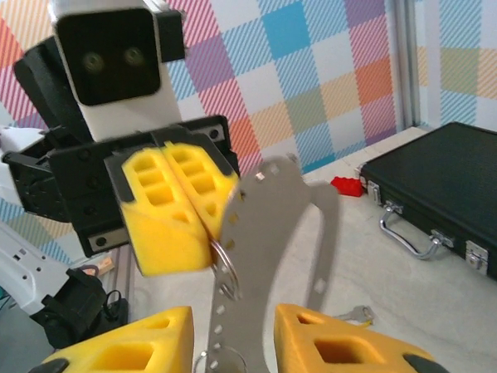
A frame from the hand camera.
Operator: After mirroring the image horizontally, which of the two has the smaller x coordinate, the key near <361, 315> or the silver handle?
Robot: The silver handle
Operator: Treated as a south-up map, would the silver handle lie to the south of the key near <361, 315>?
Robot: Yes
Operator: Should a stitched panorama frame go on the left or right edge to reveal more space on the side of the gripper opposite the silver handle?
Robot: Left
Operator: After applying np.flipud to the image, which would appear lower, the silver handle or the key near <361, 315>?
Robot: The silver handle
